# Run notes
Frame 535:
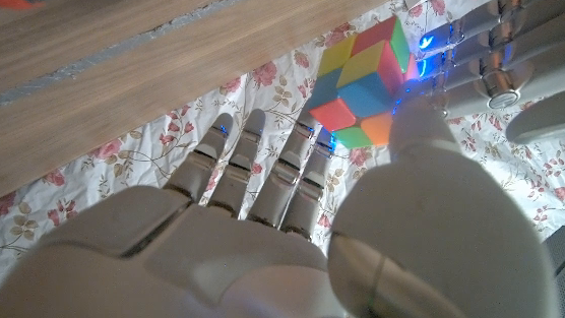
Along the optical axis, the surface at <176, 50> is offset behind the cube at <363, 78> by 7.1 inches.
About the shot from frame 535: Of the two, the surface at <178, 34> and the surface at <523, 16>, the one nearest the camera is the surface at <523, 16>.
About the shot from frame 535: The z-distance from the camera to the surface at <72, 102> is 10.9 inches.
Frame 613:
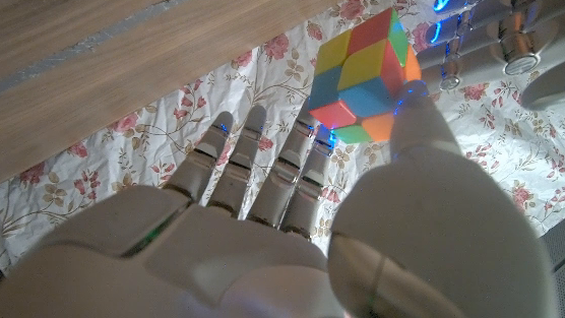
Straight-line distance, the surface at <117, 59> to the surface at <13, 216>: 17.3 inches.
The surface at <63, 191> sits 18.3 inches from the camera.
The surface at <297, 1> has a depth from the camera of 16.8 inches.
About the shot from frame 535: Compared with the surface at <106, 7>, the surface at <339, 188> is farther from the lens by 14.8 inches.
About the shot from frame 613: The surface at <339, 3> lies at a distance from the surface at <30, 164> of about 28.3 inches.
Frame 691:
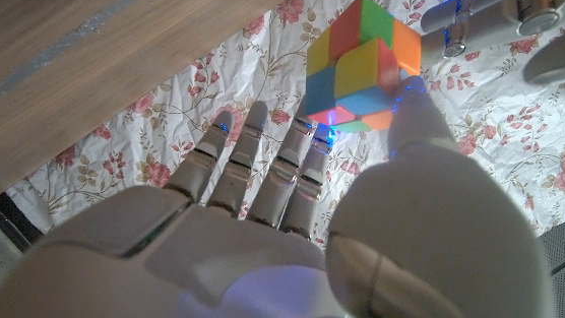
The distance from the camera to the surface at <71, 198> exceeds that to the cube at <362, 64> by 15.3 inches.
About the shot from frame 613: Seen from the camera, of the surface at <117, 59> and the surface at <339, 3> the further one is the surface at <339, 3>.
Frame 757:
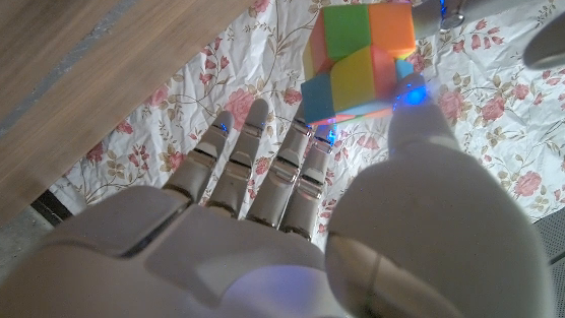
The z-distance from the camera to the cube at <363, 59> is 4.5 inches.
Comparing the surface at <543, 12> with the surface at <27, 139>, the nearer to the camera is the surface at <27, 139>.
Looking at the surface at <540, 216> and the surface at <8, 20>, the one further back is the surface at <540, 216>.
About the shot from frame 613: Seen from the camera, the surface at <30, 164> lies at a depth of 16.7 inches.
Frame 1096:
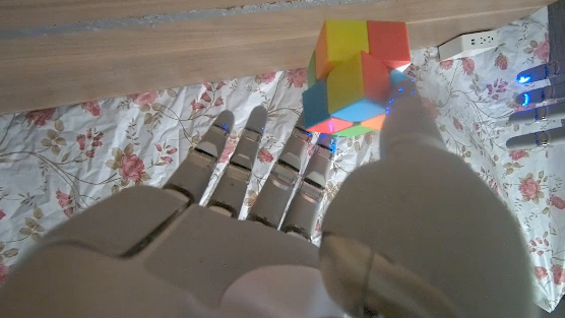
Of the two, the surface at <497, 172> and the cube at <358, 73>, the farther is the surface at <497, 172>.
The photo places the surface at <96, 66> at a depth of 13.8 inches.
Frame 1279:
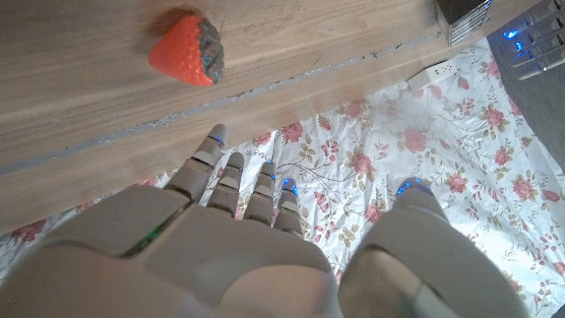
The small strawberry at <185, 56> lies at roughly 5.6 inches from the camera.
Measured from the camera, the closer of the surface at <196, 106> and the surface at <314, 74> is the surface at <196, 106>.
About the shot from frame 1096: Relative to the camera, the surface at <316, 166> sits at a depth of 6.0 inches.
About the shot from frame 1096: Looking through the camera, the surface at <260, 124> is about 6.4 inches away.
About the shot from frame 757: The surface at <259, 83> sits 20.1 inches from the camera.
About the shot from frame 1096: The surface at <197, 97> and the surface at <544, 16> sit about 40.7 inches from each other.
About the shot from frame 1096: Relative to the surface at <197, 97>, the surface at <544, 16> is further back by 6.8 inches.
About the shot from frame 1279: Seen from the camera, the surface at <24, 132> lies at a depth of 7.2 inches.
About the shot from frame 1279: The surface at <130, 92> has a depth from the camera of 7.8 inches.
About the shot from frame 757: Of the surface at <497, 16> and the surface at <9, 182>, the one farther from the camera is the surface at <497, 16>.
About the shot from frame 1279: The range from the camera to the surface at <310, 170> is 23.1 inches.
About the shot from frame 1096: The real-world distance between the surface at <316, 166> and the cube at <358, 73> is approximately 2.3 inches.
